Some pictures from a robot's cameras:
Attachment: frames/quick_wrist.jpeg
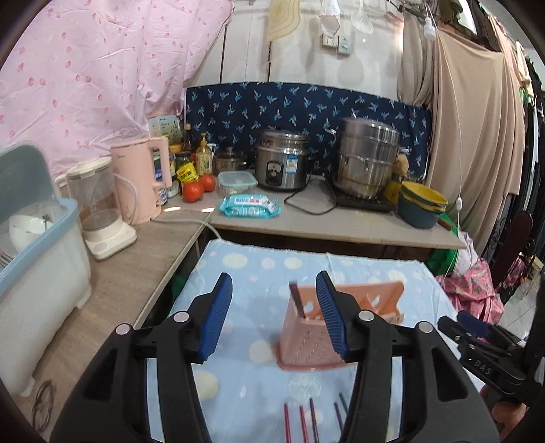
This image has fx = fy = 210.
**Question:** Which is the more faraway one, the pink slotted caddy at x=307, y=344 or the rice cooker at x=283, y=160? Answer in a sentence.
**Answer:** The more distant is the rice cooker.

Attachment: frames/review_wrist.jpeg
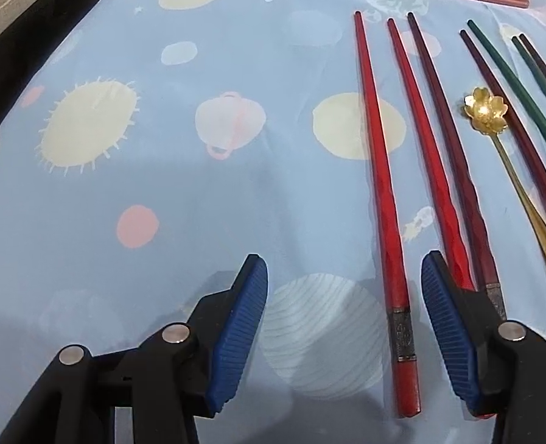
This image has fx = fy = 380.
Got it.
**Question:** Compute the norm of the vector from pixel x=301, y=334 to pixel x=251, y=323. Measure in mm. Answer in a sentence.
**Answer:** That's roughly 28 mm.

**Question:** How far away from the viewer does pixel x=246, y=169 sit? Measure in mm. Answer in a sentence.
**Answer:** Pixel x=246, y=169 sits about 165 mm away.

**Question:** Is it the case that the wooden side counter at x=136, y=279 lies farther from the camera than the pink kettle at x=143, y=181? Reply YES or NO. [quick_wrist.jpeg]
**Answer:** NO.

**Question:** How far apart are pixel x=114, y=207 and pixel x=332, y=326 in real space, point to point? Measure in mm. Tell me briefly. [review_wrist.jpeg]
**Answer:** Somewhere around 105 mm.

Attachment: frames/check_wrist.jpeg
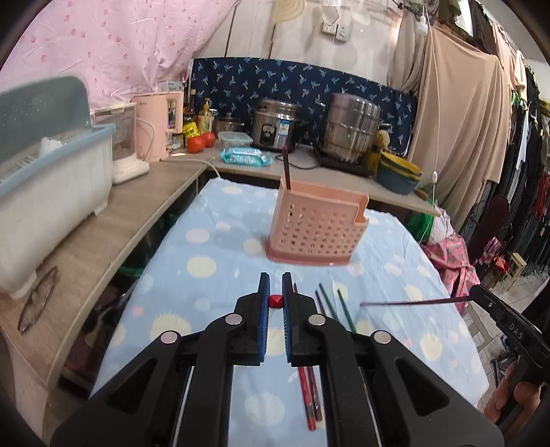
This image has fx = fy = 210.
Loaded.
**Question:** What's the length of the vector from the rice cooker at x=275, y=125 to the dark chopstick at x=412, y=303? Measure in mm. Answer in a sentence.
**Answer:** I'd say 902 mm.

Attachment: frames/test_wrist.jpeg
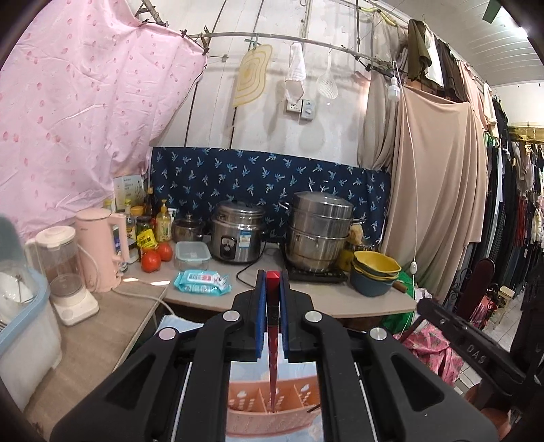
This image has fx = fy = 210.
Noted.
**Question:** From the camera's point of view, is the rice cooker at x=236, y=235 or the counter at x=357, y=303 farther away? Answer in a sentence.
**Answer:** That's the rice cooker.

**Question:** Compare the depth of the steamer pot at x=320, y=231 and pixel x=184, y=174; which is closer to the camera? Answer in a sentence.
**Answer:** The steamer pot at x=320, y=231 is closer to the camera.

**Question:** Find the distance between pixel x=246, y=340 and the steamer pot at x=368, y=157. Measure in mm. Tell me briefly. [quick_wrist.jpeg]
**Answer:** approx 740 mm

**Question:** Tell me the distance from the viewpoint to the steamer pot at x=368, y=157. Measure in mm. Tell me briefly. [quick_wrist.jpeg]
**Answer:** About 729 mm.

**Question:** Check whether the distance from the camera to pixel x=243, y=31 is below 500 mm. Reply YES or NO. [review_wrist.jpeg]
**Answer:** YES.

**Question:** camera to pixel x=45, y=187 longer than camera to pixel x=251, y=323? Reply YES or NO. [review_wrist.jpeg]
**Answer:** YES.

